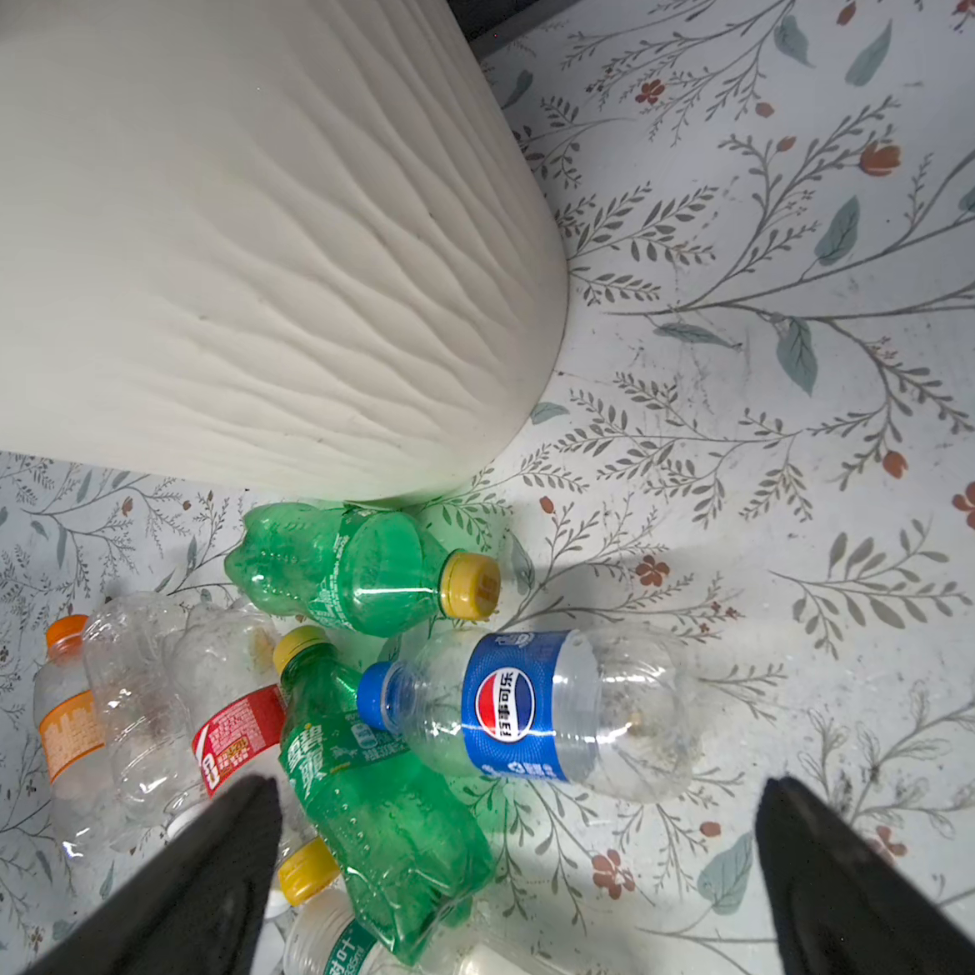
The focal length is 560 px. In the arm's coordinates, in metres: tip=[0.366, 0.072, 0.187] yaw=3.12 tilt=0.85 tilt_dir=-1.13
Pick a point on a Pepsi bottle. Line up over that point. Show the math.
Pepsi bottle: pixel (528, 709)
Where the gripper would land: (674, 721)
Offset right in the picture: about -0.052 m
Offset up in the picture: about 0.004 m
Picture right, in the arm's axes = (cos(yaw), sin(yaw)) = (cos(3.12), sin(3.12)) = (-1.000, 0.022)
Picture up, in the arm's axes = (-sin(yaw), cos(yaw)) = (-0.022, -1.000)
Move = offset right * picture right + offset up * picture up = -0.052 * (-1.000, 0.022) + 0.004 * (-0.022, -1.000) = (0.052, -0.005) m
New position = tip + move = (0.366, 0.072) + (0.052, -0.005) = (0.418, 0.067) m
Distance to move = sqrt(0.052^2 + (-0.005)^2) = 0.052 m
Lined up before moving (within 0.02 m)? 0.052 >= 0.02, so no
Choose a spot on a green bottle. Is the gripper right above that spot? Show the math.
Green bottle: pixel (355, 567)
Where the gripper would land: (674, 721)
Offset right in the picture: about -0.143 m
Offset up in the picture: about 0.061 m
Picture right, in the arm's axes = (cos(yaw), sin(yaw)) = (cos(3.12), sin(3.12)) = (-1.000, 0.022)
Picture up, in the arm's axes = (-sin(yaw), cos(yaw)) = (-0.022, -1.000)
Move = offset right * picture right + offset up * picture up = -0.143 * (-1.000, 0.022) + 0.061 * (-0.022, -1.000) = (0.142, -0.064) m
New position = tip + move = (0.366, 0.072) + (0.142, -0.064) = (0.508, 0.008) m
Distance to move = sqrt(0.142^2 + (-0.064)^2) = 0.156 m
Lined up (within 0.02 m)? 0.156 >= 0.02, so no
